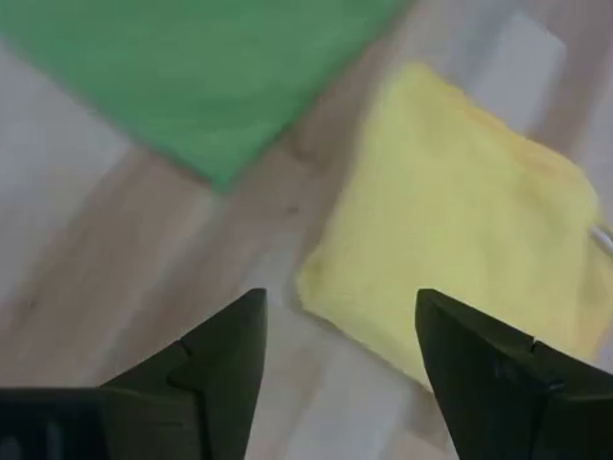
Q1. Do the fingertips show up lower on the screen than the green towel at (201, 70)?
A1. Yes.

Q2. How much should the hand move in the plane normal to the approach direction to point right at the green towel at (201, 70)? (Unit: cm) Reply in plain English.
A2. For a straight-on approach to the green towel at (201, 70), shift the end effector 6.0cm to the left and 5.9cm up.

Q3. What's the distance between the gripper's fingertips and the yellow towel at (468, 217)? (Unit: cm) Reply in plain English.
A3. The distance from the fingertips to the yellow towel at (468, 217) is 14.1cm.

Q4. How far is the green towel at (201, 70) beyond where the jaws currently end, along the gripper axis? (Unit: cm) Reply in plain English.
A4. Ignoring sideways offset, the green towel at (201, 70) is ahead of the fingertips along the gripper's pointing direction by 11.8cm.

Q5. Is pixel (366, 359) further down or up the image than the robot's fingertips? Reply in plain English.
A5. In the image, pixel (366, 359) appears further down.

